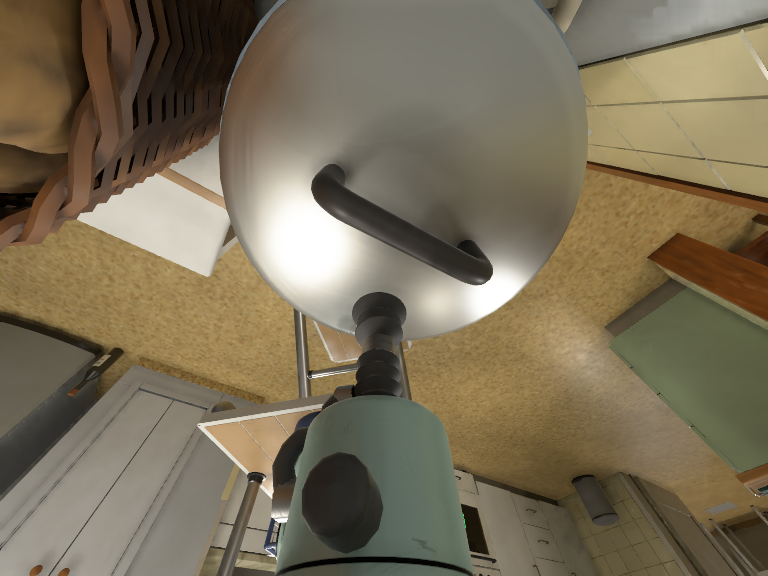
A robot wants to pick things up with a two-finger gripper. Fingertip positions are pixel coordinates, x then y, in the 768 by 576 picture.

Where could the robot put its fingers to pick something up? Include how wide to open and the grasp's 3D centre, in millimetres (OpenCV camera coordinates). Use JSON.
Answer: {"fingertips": [[386, 247], [422, 186]], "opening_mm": 34, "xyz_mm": [9, -34, 132]}

